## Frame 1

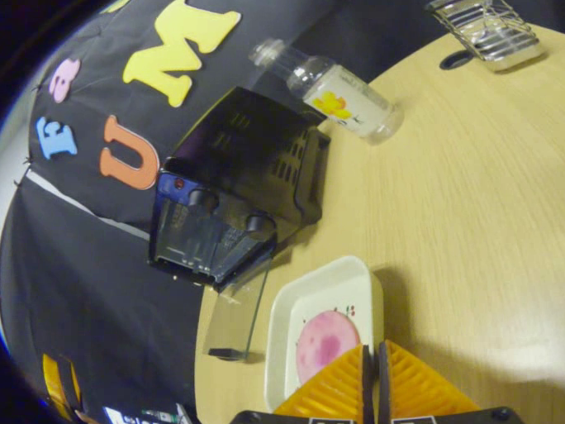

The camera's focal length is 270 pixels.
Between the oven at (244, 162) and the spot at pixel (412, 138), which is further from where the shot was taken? The oven at (244, 162)
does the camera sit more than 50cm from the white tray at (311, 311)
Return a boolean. False
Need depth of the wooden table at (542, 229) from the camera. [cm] 8.9cm
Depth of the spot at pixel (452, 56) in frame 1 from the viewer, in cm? 23.7cm
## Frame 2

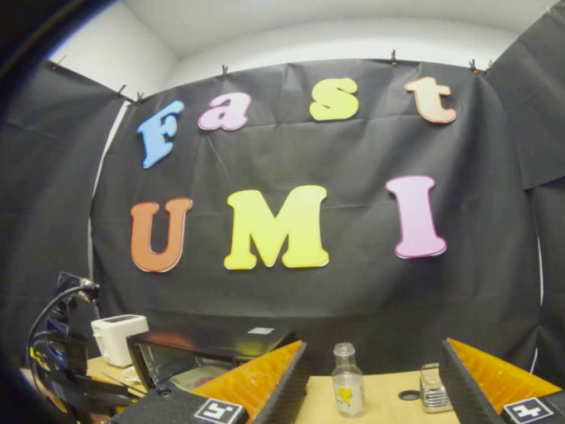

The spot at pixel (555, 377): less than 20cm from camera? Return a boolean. False
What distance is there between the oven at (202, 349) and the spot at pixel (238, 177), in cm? 68.6cm
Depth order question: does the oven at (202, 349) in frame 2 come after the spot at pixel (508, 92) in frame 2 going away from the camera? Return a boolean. False
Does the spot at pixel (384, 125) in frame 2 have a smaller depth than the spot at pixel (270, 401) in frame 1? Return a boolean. False
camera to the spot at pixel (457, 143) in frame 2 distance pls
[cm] 75.6cm
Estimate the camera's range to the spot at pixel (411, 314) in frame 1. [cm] 14.4cm
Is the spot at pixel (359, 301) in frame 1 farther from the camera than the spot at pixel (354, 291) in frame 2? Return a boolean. False
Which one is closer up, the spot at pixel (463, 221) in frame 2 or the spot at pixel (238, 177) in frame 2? The spot at pixel (463, 221) in frame 2
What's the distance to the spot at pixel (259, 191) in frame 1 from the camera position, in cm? 30.1cm
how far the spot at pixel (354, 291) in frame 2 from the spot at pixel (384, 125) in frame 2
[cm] 66.6cm
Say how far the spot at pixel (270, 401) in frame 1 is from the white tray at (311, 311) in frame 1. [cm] 10.3cm
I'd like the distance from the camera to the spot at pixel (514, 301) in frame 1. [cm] 8.8cm
